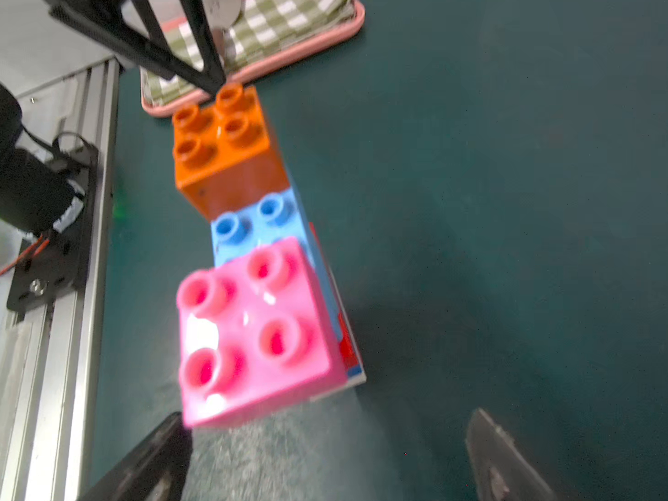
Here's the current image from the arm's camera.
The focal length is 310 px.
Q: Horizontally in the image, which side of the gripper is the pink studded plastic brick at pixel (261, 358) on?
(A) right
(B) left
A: B
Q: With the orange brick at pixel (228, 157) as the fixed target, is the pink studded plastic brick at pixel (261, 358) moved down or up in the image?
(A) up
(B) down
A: A
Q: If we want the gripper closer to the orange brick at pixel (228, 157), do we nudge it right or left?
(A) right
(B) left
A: B
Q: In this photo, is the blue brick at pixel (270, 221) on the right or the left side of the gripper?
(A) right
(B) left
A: B
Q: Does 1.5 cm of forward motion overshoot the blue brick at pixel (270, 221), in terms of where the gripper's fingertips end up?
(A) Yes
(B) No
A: B
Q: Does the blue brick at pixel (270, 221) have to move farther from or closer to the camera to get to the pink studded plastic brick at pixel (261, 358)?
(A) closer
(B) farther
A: A
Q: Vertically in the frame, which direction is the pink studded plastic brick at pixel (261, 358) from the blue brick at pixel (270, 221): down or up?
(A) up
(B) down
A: B
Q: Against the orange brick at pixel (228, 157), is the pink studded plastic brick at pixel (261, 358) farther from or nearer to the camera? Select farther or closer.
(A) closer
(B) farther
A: A
